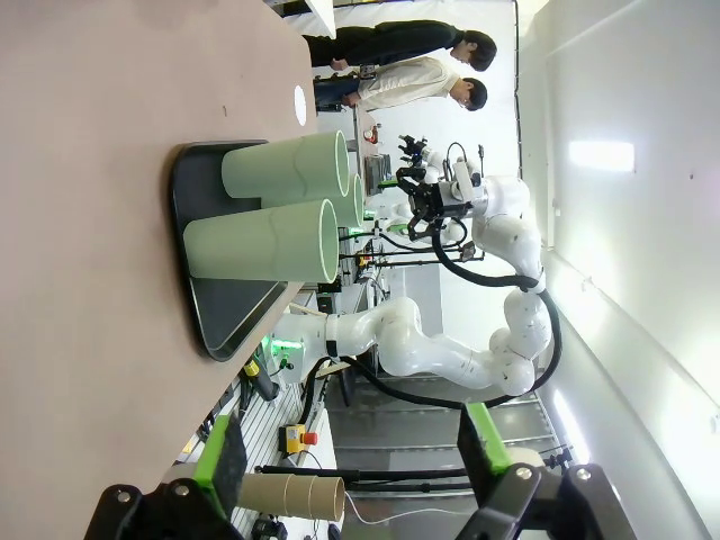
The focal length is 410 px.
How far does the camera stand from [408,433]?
4.031m

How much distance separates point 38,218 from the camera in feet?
0.716

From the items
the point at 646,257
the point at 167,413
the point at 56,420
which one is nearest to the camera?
the point at 56,420

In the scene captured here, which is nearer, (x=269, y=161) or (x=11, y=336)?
(x=11, y=336)

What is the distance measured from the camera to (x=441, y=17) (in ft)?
9.888

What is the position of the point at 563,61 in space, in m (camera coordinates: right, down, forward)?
(1.882, -1.970, 3.053)

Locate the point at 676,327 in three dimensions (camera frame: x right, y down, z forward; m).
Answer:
(1.925, 0.319, 1.915)

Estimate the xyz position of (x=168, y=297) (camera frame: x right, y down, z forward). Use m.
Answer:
(-0.195, 0.023, 0.385)

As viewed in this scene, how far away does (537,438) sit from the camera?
362.1cm

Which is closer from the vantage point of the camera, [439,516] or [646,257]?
[646,257]

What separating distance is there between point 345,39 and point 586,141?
2.236 meters

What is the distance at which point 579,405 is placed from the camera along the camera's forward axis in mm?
3261

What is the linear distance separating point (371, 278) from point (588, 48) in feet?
8.480

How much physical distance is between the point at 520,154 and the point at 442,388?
108.94 inches

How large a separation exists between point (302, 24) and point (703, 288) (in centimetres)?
322.2

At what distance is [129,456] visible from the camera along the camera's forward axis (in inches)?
11.68

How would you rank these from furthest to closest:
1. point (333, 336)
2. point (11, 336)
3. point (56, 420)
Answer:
point (333, 336), point (56, 420), point (11, 336)

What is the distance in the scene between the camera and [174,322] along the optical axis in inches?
15.50

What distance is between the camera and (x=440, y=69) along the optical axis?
2.383 meters

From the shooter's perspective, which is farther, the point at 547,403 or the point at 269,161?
the point at 547,403

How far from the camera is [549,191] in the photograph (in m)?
3.942

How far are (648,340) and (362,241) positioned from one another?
2.139 m

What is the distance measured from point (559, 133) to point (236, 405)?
3813mm
